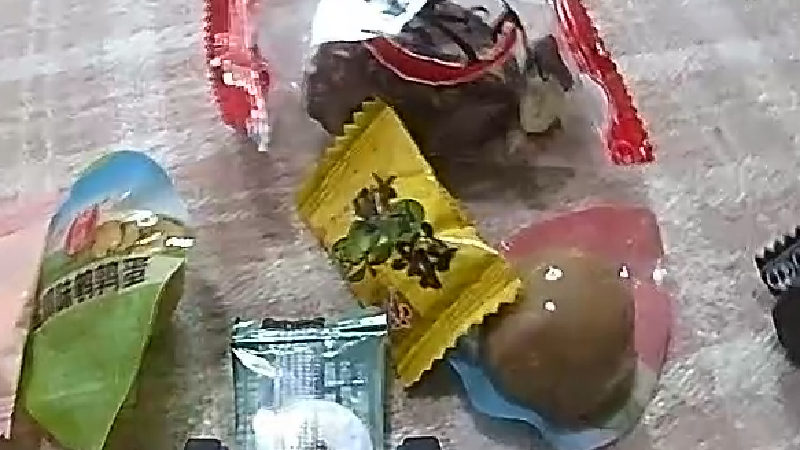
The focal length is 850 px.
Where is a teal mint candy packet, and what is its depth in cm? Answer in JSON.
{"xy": [309, 386], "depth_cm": 13.4}
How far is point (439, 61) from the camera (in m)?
0.147
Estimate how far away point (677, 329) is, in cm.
14.2
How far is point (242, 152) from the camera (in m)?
0.174
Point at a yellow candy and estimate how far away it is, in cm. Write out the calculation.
Position in the image: (378, 206)
Edges: (344, 277), (451, 196)
Span in the image = √((451 − 344)² + (277 − 196)²) = 134 px
Actual span ≈ 2.3 cm
Depth = focal length × actual span / span in the image = 850 × 2.3 / 134 = 14.6 cm
